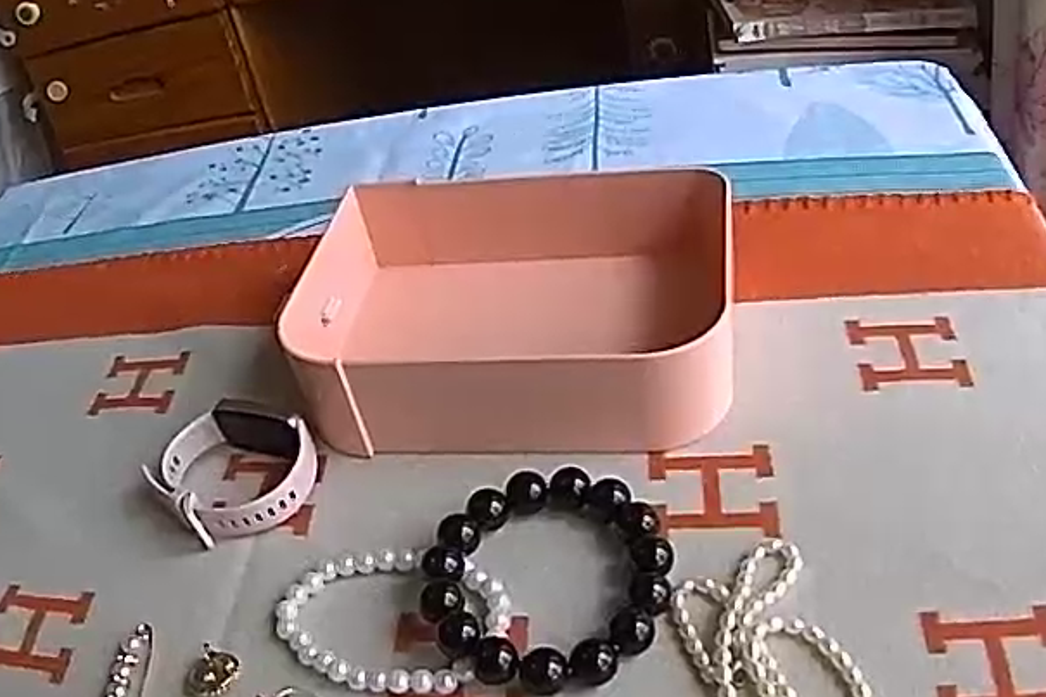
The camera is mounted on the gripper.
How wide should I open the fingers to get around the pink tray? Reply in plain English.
Roughly 19.0 centimeters.
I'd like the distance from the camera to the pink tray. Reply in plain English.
Approximately 46.9 centimeters.
